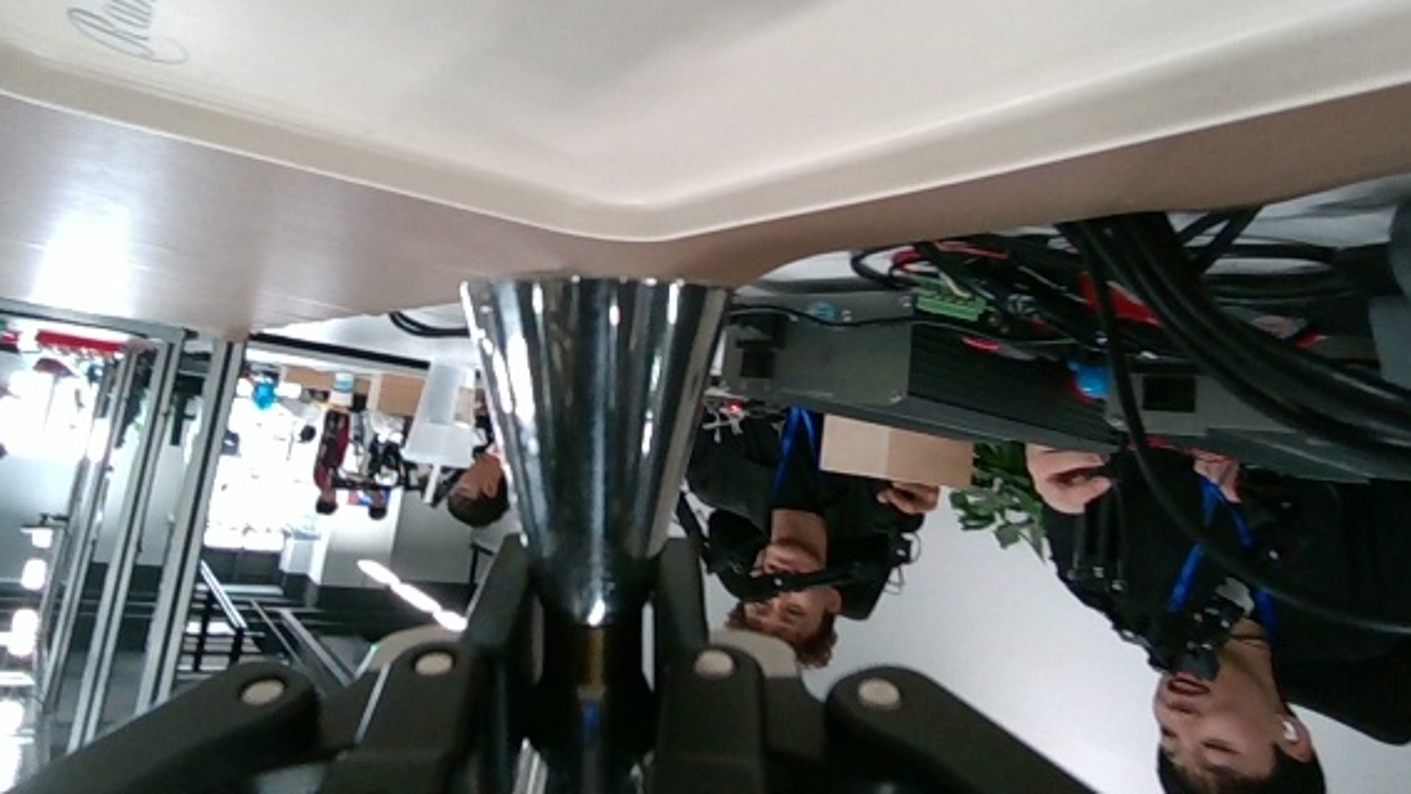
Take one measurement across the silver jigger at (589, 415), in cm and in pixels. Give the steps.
Actual size ≈ 4.7 cm
Opposite edges: (579, 623), (596, 279)
Size in the image = √((596 - 579)² + (623 - 279)²) = 344 px
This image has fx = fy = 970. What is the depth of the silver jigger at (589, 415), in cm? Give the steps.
Distance from the camera = focal length · actual size / size in the image = 970 · 4.7 / 344 = 13.3 cm
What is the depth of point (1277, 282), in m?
0.323
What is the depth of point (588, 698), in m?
0.132
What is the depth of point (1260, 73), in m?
0.162
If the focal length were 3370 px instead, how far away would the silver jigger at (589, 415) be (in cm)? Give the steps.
Distance from the camera = focal length · actual size / size in the image = 3370 · 4.7 / 344 = 46.0 cm
